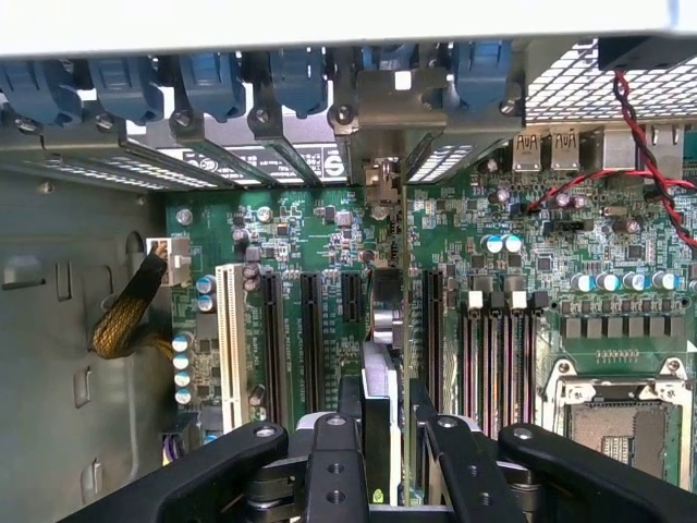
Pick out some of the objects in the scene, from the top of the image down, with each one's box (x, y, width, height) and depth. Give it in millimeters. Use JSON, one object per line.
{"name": "blue plastic clip", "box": [452, 40, 60, 70], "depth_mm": 91}
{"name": "blue plastic clip", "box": [362, 44, 54, 27], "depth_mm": 97}
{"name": "blue plastic clip", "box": [270, 48, 58, 71], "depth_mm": 93}
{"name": "blue plastic clip", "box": [180, 52, 66, 71], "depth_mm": 94}
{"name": "blue plastic clip", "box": [88, 57, 75, 67], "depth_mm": 95}
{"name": "blue plastic clip", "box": [0, 60, 82, 66], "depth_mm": 95}
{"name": "red black twisted wire", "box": [527, 71, 170, 179], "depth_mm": 99}
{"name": "green motherboard", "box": [166, 170, 531, 316], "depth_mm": 212}

